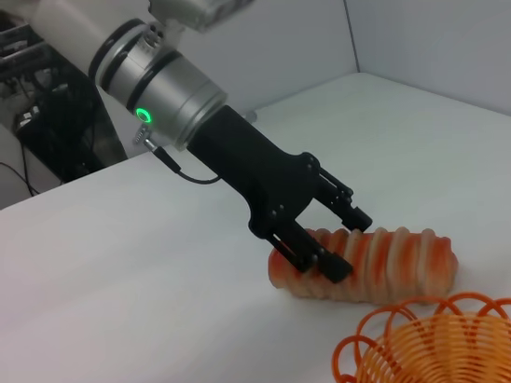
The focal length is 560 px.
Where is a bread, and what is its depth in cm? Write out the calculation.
Location: (396, 254)
Opposite edges: (361, 232), (363, 302)
Apparent span = √((363 − 361)² + (302 − 232)²) = 70 px
Real span ≈ 5.4 cm
Depth = focal length × real span / apparent span = 560 × 5.4 / 70 = 43.2 cm
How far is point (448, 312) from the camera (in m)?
0.384
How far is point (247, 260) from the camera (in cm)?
52.6
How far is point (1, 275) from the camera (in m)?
0.627
